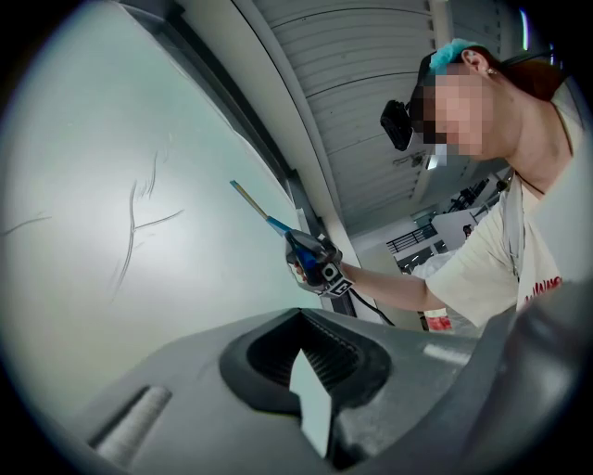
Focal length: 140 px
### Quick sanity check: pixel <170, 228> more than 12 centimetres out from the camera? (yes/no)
Yes.

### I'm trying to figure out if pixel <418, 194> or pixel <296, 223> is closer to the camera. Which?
That would be pixel <296, 223>.

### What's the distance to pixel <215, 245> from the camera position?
Around 24.3 centimetres.

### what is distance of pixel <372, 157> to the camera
The camera is 166.6 centimetres from pixel <372, 157>.

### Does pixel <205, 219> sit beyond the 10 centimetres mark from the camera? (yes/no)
Yes.

